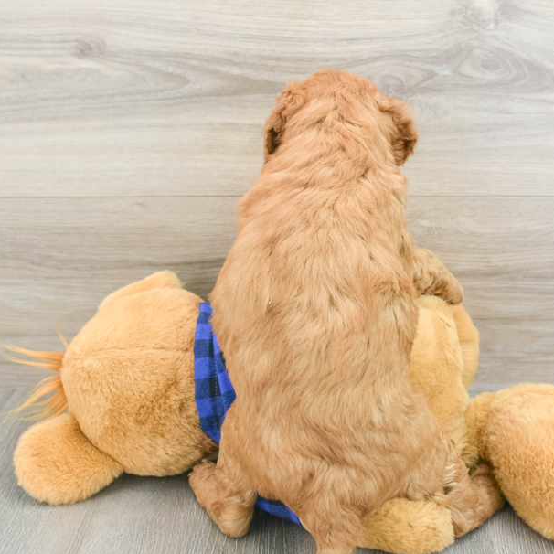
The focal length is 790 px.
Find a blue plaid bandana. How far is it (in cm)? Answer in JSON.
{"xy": [220, 394], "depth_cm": 55.4}
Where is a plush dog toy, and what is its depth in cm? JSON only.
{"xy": [166, 427], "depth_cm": 56.9}
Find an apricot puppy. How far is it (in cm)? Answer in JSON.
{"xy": [332, 330], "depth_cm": 45.3}
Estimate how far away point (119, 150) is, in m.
0.63
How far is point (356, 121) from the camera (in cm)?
48.3
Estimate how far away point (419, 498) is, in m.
0.51
